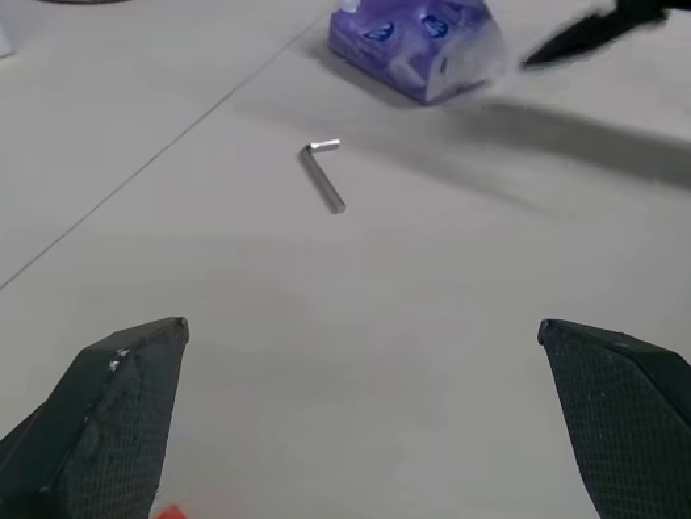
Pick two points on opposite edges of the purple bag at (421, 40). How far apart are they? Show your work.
True span ≈ 13.5 cm
Edges: (330, 40), (502, 40)
Span in the image = 502 − 330 = 172 px
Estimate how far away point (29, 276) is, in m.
0.239
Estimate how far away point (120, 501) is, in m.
0.068
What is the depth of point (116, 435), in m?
0.068
